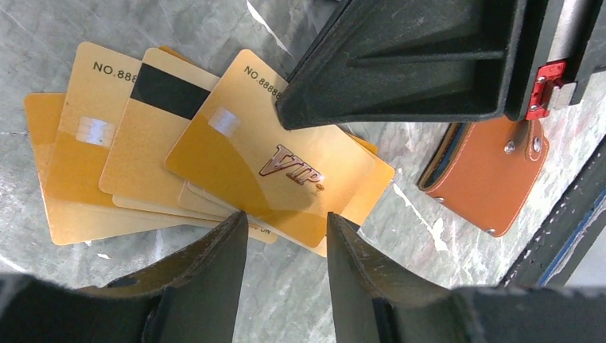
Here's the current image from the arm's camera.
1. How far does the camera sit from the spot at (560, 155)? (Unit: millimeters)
Roughly 299 millimeters.
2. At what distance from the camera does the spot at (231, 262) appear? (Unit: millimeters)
That's 107 millimeters.
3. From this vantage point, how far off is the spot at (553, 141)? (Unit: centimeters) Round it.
Close to 28 centimeters.
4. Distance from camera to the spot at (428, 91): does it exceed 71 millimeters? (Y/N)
Y.
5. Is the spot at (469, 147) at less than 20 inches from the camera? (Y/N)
Y.
